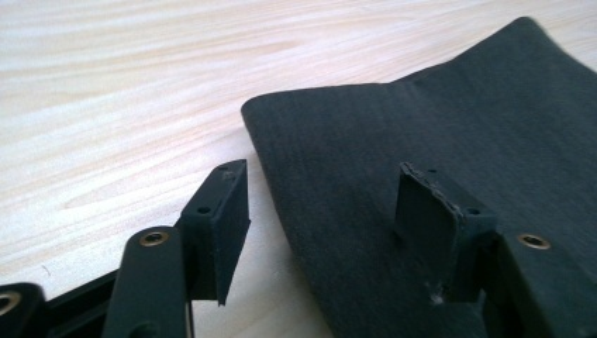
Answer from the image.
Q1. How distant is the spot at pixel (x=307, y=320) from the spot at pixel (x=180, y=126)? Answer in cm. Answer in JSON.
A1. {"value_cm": 11.4}

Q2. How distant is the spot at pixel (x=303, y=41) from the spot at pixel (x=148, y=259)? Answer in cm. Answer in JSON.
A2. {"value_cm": 17.7}

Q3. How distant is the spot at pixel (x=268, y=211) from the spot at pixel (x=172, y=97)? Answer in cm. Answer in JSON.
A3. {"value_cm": 8.7}

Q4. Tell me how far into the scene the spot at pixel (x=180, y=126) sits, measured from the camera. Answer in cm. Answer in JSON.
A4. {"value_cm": 16.2}

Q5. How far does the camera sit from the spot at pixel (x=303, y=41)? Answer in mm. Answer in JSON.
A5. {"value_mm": 202}

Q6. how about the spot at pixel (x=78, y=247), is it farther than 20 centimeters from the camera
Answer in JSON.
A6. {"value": false}

